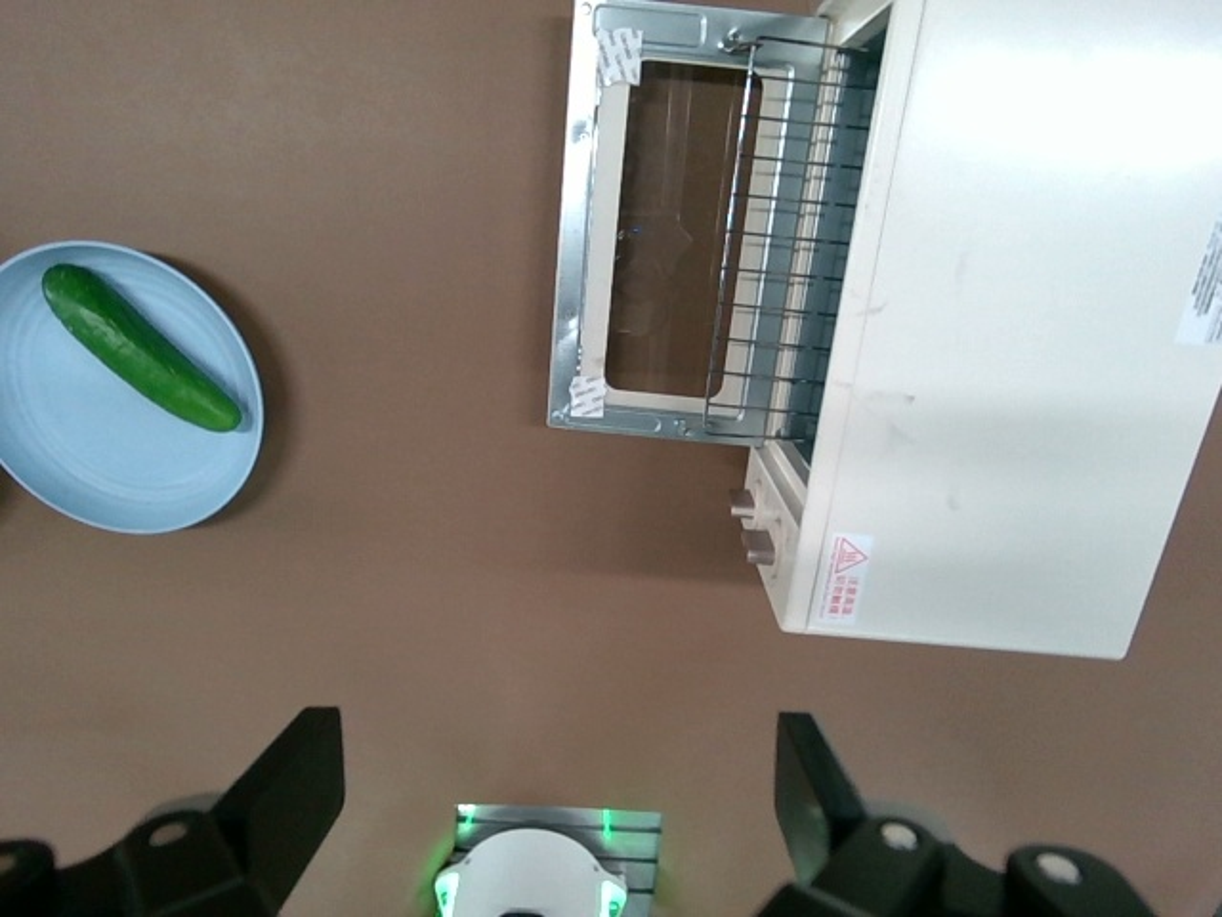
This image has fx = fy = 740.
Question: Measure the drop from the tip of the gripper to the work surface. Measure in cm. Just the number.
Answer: 44.1

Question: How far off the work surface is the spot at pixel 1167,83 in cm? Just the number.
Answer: 21.2

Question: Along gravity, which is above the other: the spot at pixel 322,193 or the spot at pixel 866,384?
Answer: spot at pixel 866,384

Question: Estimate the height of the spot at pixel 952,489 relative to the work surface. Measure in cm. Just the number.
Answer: 20.9

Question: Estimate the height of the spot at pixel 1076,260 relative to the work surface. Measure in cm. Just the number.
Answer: 21.1

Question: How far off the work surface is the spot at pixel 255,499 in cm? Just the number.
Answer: 0.0

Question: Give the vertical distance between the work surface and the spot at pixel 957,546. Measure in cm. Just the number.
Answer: 20.9

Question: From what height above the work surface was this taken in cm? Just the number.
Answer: 57.3

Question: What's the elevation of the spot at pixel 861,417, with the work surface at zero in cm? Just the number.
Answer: 20.9

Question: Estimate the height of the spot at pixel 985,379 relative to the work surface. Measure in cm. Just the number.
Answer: 21.0

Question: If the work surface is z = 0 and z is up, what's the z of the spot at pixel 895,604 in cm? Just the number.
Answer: 20.8

